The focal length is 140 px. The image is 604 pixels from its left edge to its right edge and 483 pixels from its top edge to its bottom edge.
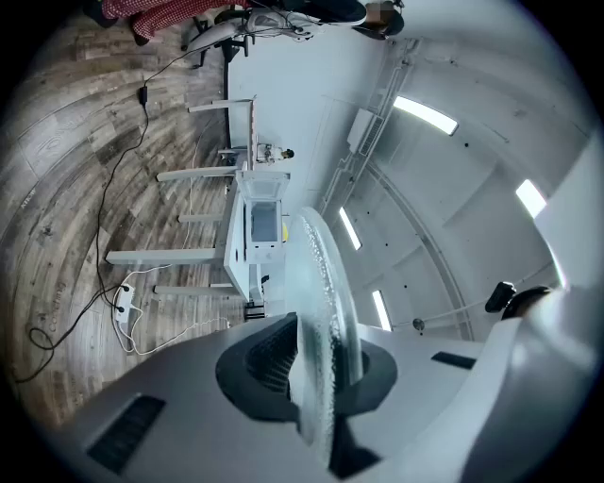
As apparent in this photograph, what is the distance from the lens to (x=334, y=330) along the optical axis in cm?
6.4

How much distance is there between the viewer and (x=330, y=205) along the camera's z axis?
4.294 metres

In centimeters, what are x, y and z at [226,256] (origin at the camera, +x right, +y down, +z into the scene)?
(-28.3, 5.5, 49.4)

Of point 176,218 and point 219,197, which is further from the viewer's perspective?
point 219,197

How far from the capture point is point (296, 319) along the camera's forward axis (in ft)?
0.328

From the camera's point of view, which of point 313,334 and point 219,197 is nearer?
point 313,334

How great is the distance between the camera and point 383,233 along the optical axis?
303.2 cm

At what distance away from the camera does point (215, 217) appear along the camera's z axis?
3.972ft

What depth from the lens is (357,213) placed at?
3.826 meters

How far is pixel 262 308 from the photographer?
4.513 m

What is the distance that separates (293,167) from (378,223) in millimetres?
2547

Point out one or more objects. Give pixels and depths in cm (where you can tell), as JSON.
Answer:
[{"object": "glass plate", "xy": [327, 283]}, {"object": "microwave", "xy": [264, 222], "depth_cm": 109.7}, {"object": "wood floor", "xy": [65, 190]}, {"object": "white table", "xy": [232, 270], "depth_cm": 52.9}, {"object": "white power strip", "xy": [123, 304]}]

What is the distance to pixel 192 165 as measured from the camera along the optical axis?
1287 millimetres

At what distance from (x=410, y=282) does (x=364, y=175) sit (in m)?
2.757

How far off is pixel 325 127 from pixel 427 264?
3537 mm

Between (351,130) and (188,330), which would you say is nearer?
(188,330)

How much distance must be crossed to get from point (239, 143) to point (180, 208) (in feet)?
7.168

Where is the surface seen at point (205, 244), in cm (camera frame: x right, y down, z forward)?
(-135.5, 4.5, 175.5)
